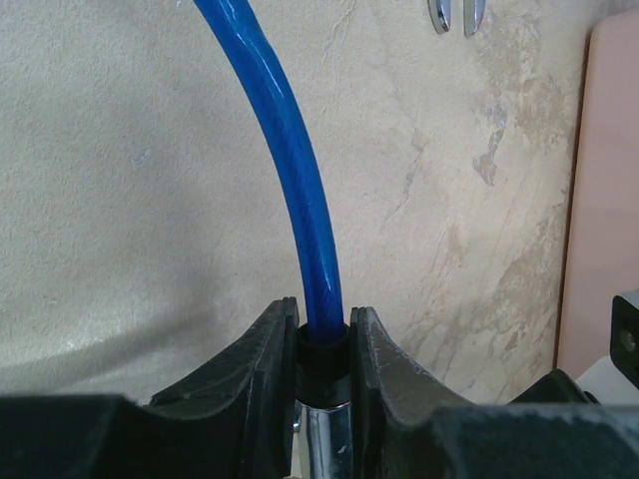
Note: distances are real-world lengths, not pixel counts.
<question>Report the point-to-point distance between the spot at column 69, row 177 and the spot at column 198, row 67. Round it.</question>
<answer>That's roughly 6 centimeters.</answer>
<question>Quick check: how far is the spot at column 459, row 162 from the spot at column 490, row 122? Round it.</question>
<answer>They're about 4 centimeters apart.</answer>
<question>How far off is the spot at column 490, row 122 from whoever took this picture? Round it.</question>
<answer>Around 30 centimeters.</answer>
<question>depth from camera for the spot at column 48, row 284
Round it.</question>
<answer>Roughly 16 centimeters.</answer>
